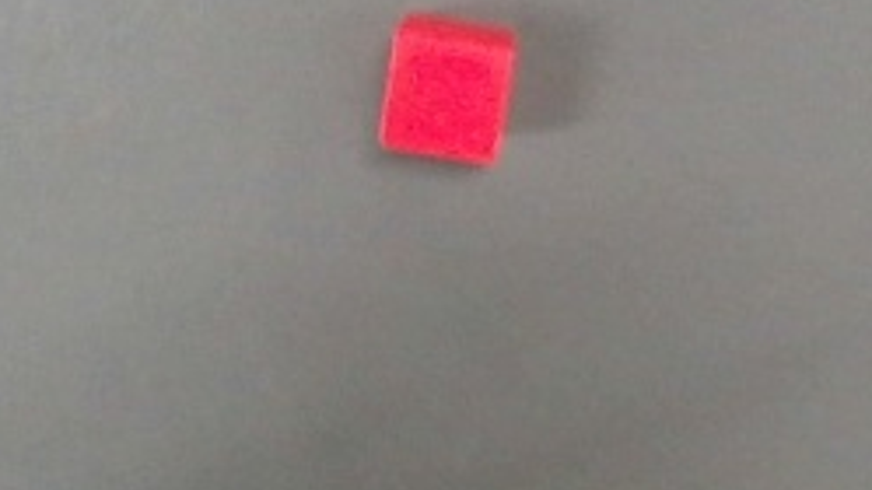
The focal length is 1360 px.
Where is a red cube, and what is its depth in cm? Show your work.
Location: (453, 64)
Edges: (437, 156), (459, 21)
Span in pixels = √((459 − 437)² + (156 − 21)²) = 137 px
Real span ≈ 4.1 cm
Depth = focal length × real span / span in pixels = 1360 × 4.1 / 137 = 40.7 cm
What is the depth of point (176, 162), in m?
0.441
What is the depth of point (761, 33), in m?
0.429
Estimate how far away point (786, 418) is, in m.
0.466
